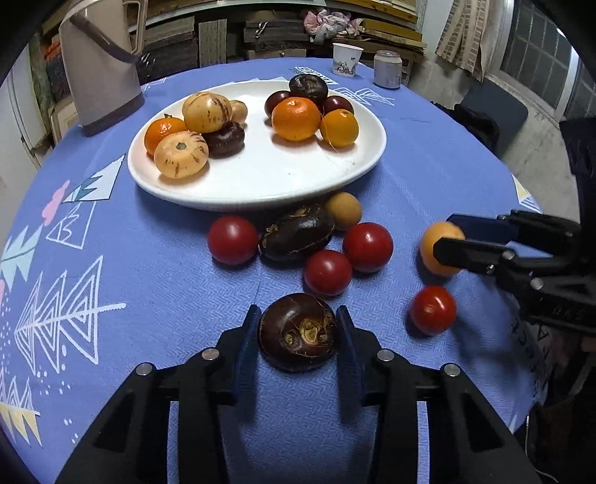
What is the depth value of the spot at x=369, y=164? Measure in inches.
Approximately 5.9 in

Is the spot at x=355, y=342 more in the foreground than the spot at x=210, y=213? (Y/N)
Y

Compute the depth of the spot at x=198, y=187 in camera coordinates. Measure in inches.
Approximately 6.6 in

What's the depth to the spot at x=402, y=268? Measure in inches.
Approximately 5.8 in

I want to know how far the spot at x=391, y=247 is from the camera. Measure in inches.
Approximately 5.1 in

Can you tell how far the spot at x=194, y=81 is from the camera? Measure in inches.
Approximately 14.4 in

